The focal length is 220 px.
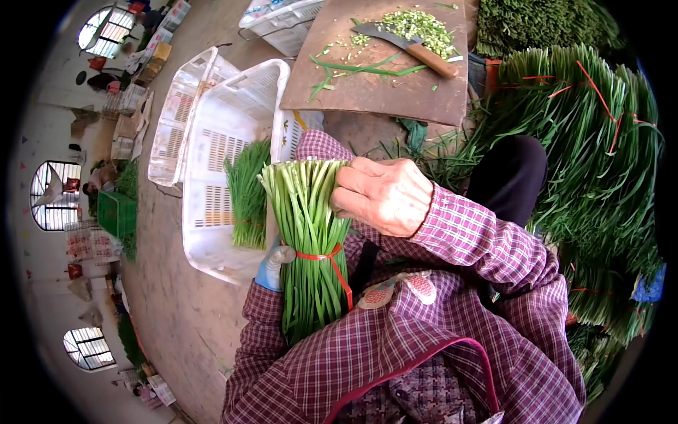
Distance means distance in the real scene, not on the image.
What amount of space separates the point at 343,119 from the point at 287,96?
366mm

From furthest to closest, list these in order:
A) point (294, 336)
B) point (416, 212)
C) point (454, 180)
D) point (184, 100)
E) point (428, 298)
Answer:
point (184, 100)
point (454, 180)
point (294, 336)
point (428, 298)
point (416, 212)

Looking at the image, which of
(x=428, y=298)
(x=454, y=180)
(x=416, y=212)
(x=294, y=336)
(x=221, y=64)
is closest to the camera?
(x=416, y=212)

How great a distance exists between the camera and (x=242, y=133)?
2.956ft

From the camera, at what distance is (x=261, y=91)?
0.678 meters

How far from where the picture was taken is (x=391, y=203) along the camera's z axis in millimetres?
193

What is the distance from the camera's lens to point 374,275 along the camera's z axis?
1.406 feet

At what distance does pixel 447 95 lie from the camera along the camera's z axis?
1.080 feet

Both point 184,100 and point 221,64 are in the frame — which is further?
point 184,100

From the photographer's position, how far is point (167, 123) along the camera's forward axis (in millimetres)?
894

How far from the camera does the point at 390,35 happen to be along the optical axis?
14.21 inches

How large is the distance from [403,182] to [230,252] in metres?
0.793

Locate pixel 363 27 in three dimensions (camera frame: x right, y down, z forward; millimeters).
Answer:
(55, -437, 390)

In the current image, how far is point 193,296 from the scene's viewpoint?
1171 mm

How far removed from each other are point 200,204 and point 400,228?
2.647 ft

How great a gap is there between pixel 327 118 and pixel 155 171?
3.297 feet

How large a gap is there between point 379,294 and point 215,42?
2.155 metres

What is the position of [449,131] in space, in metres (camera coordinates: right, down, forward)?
(0.376, -0.265, 0.655)

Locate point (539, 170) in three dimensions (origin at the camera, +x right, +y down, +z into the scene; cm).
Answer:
(34.5, -6.4, 25.2)

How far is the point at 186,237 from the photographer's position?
2.153 ft

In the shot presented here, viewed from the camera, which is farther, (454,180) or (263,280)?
(454,180)

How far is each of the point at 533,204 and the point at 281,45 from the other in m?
1.109

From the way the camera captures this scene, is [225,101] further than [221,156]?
No
